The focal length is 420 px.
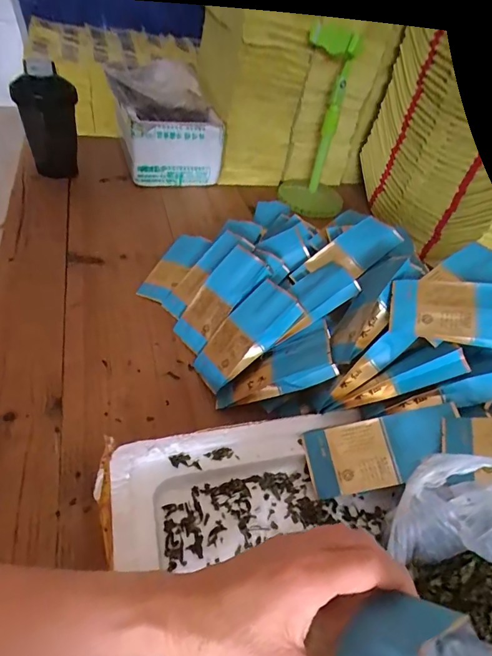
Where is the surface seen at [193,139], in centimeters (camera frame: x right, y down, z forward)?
(-9.2, -33.3, 73.5)

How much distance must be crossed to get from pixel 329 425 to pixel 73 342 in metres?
0.295

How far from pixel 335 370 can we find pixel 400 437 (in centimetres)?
8.3

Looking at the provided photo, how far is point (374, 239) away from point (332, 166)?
0.453 m

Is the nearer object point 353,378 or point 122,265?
point 353,378

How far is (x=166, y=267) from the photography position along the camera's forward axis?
57.5cm

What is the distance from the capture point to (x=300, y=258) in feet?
1.709

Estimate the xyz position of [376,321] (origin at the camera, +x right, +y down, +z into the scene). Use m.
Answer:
(0.122, -0.006, 0.390)

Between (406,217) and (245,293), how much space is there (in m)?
0.395

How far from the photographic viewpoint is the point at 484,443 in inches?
12.35

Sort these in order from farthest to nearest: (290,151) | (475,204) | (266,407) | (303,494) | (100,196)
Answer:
(290,151) → (100,196) → (475,204) → (266,407) → (303,494)

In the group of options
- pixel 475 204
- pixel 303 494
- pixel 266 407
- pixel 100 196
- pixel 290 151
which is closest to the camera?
pixel 303 494

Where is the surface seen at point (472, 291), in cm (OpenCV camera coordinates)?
(19.9, -3.2, 36.6)

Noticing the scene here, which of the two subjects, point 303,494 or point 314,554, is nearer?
point 314,554

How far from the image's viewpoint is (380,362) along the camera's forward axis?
1.274ft

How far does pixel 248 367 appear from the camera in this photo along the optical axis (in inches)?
17.18

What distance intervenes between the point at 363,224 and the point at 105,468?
0.392 metres

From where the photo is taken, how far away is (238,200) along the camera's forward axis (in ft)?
2.631

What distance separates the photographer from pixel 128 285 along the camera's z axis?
551 mm

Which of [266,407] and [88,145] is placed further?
[88,145]

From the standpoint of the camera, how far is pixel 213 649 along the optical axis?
0.216m

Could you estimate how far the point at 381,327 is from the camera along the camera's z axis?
0.390 m

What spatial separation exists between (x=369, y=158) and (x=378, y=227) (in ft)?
1.331
